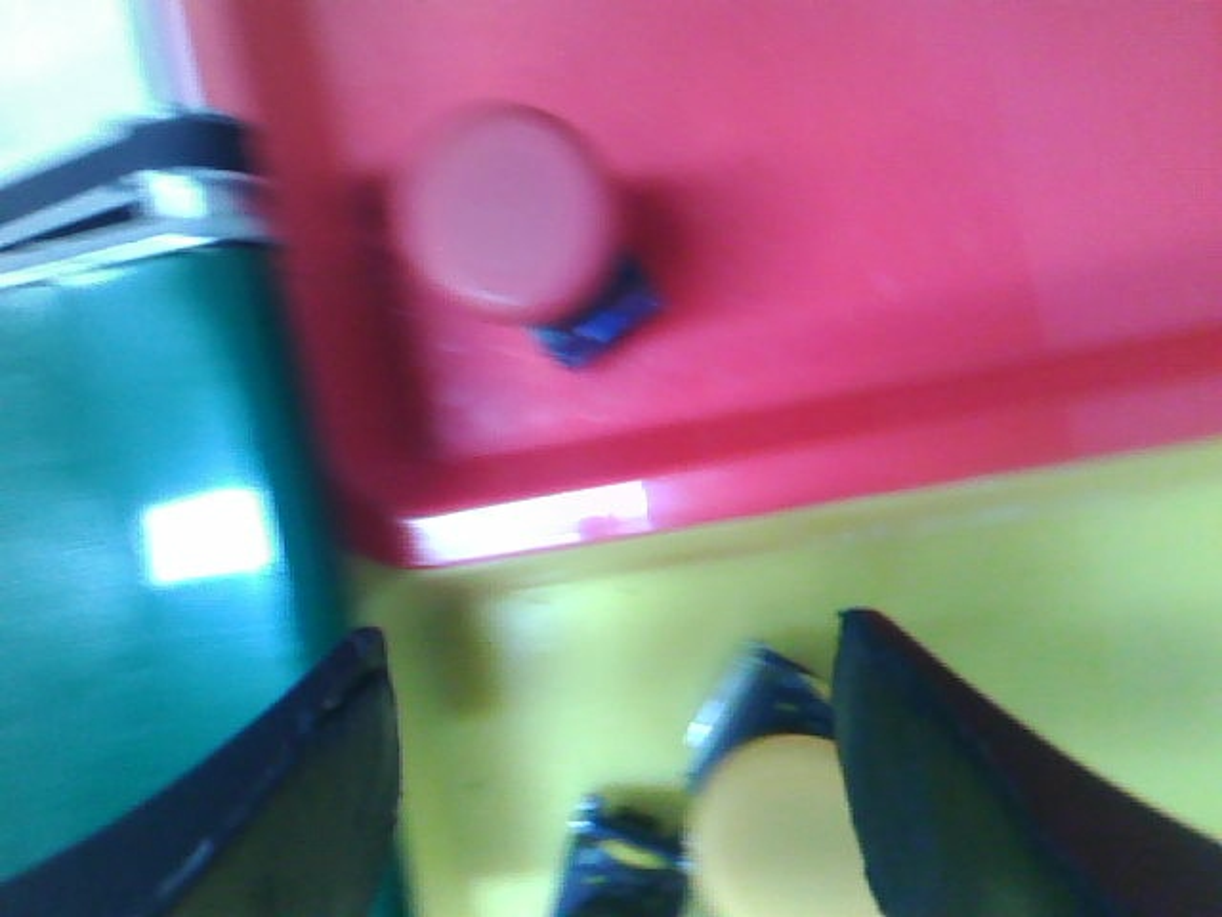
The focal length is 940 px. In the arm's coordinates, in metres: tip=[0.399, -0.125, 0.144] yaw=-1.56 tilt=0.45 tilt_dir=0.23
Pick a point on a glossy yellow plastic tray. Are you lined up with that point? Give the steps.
Glossy yellow plastic tray: pixel (554, 673)
Spot straight below the gripper: (676, 599)
Error right in the image ≈ -0.032 m
Error up in the image ≈ -0.019 m
Image right, in the arm's axes = (cos(yaw), sin(yaw)) = (cos(-1.56), sin(-1.56)) = (0.011, -1.000)
Image up, in the arm's axes = (-sin(yaw), cos(yaw)) = (1.000, 0.011)
Move = error right × image right + error up × image up = -0.032 × (0.011, -1.000) + (-0.019) × (1.000, 0.011) = (-0.019, 0.032) m
New position = tip + move = (0.399, -0.125) + (-0.019, 0.032) = (0.380, -0.093) m
Distance to move = √((-0.019)² + 0.032²) = 0.037 m
Lined up (within 0.02 m)? 0.037 ≥ 0.02, so no
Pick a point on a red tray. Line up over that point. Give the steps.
Red tray: pixel (927, 224)
Spot straight below the gripper: (676, 599)
Error right in the image ≈ 0.064 m
Error up in the image ≈ 0.090 m
Image right, in the arm's axes = (cos(yaw), sin(yaw)) = (cos(-1.56), sin(-1.56)) = (0.011, -1.000)
Image up, in the arm's axes = (-sin(yaw), cos(yaw)) = (1.000, 0.011)
Move = error right × image right + error up × image up = 0.064 × (0.011, -1.000) + 0.090 × (1.000, 0.011) = (0.091, -0.063) m
New position = tip + move = (0.399, -0.125) + (0.091, -0.063) = (0.490, -0.188) m
Distance to move = √(0.091² + (-0.063)²) = 0.111 m
Lined up to begin with (within 0.02 m)? 0.111 ≥ 0.02, so no
